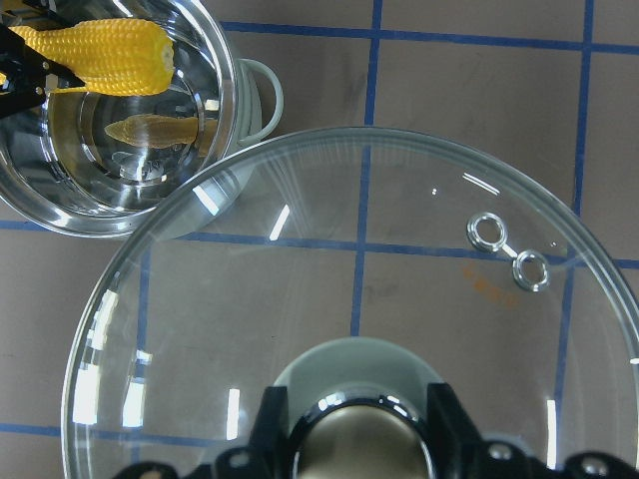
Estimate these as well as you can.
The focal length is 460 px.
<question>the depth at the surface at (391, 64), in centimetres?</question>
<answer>51.2 centimetres.</answer>
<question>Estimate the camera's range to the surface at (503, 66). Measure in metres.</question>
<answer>0.510 metres.</answer>
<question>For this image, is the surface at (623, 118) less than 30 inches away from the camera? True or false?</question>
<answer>True.</answer>
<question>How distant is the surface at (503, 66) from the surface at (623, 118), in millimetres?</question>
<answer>145 millimetres.</answer>
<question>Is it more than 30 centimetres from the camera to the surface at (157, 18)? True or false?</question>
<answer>True.</answer>
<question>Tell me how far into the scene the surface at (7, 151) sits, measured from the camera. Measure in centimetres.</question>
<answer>40.6 centimetres.</answer>
